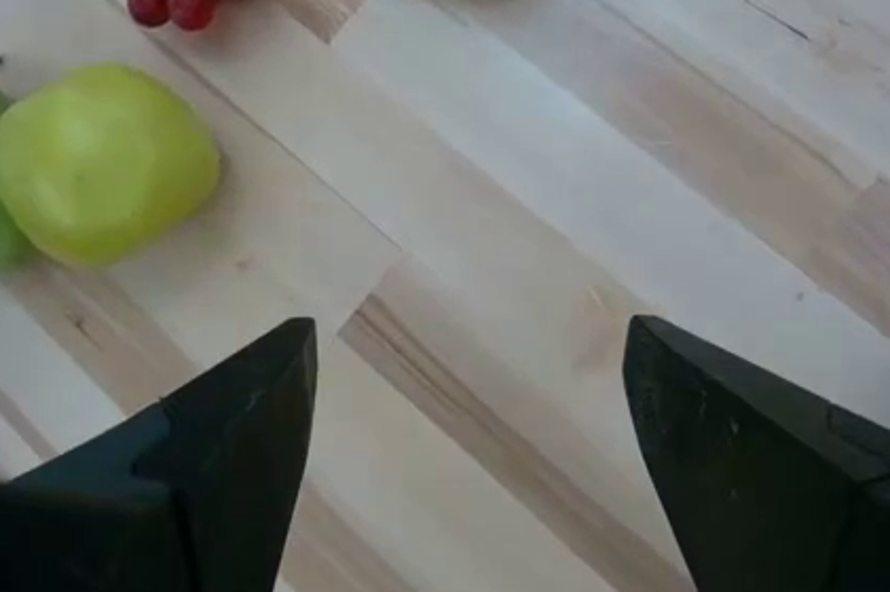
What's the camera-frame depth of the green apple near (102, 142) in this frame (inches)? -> 9.3 inches.
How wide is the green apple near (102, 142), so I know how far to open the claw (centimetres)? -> 7.3 centimetres.
